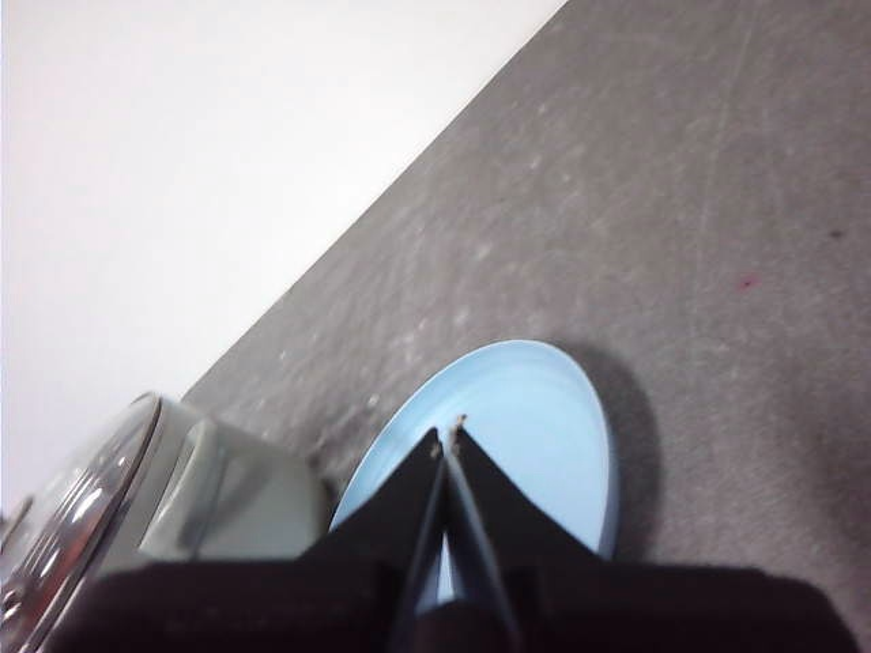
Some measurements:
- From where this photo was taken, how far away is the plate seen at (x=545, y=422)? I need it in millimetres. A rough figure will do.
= 303
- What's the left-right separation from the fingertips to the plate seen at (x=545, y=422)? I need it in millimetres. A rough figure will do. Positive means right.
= +49
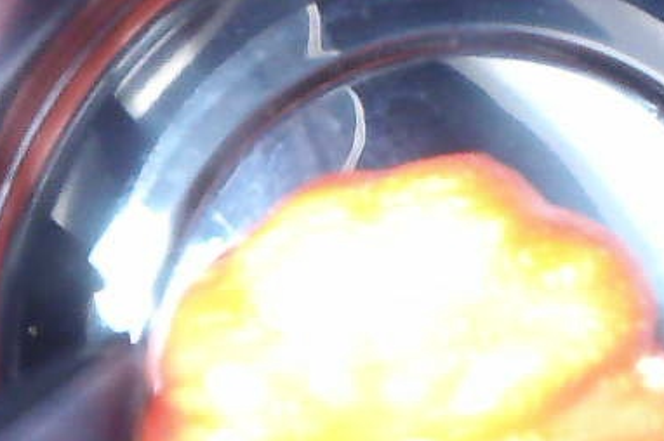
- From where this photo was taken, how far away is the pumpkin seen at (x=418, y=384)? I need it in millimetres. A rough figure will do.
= 103
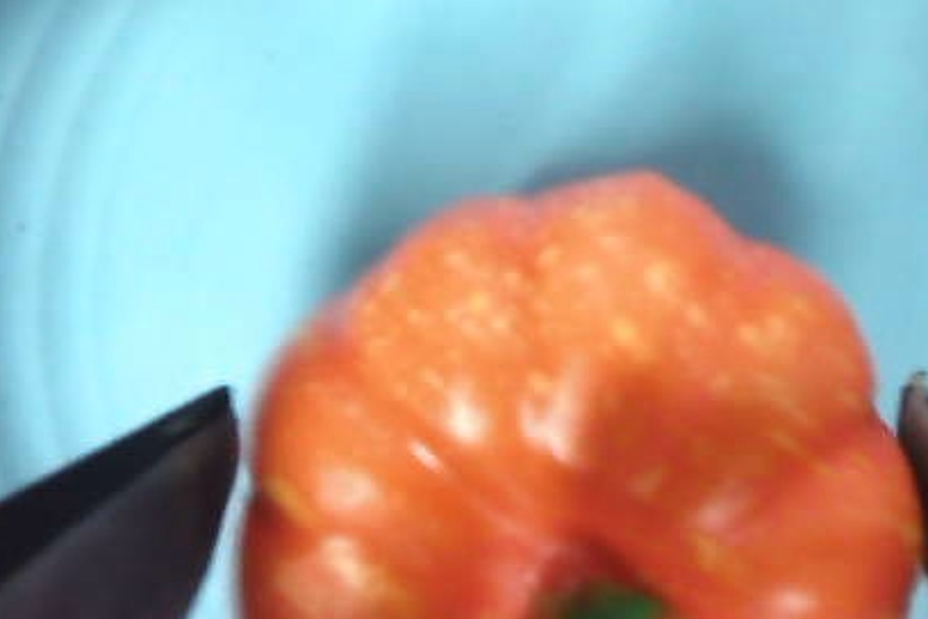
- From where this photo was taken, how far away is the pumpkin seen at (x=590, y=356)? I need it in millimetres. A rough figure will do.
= 107
